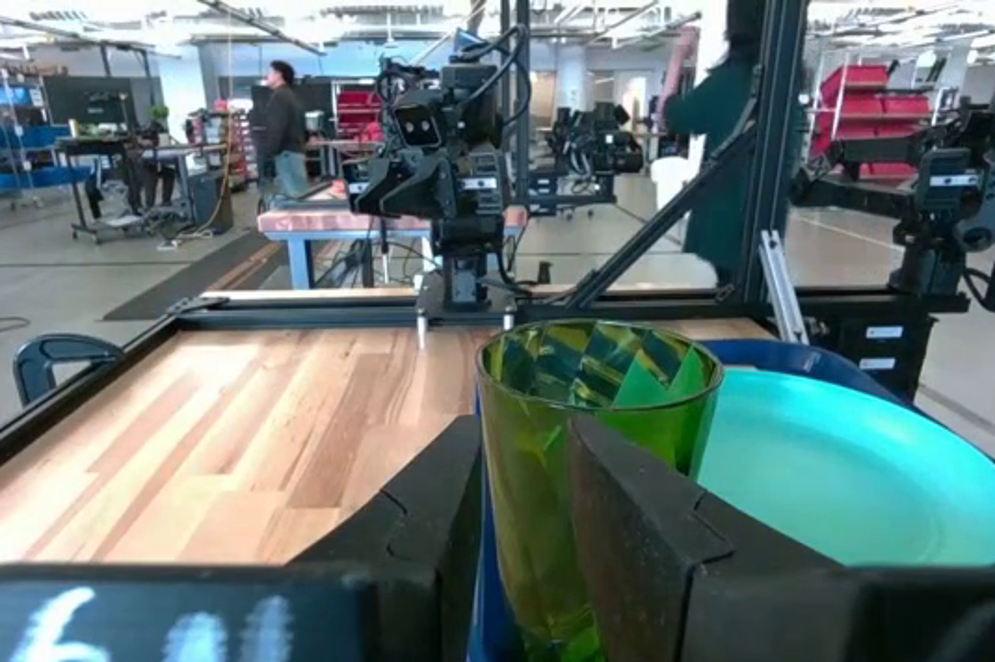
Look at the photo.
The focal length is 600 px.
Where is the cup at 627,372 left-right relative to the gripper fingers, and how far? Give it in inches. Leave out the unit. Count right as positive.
2.1
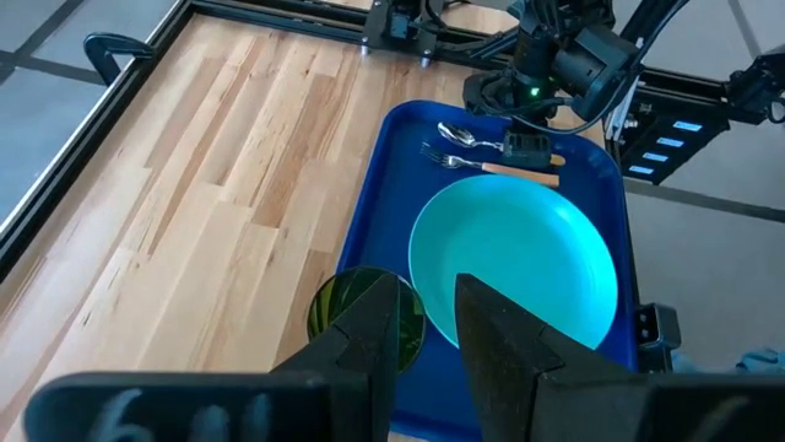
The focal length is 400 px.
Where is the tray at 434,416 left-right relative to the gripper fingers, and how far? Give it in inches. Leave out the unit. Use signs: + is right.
1.2
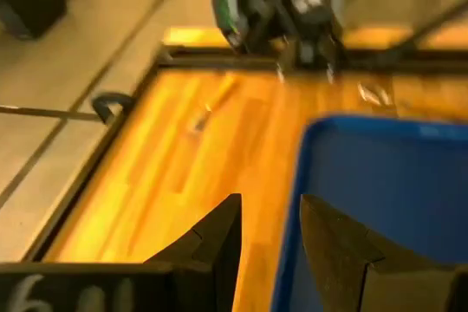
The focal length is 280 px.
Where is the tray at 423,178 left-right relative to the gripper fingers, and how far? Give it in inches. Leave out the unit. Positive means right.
10.3
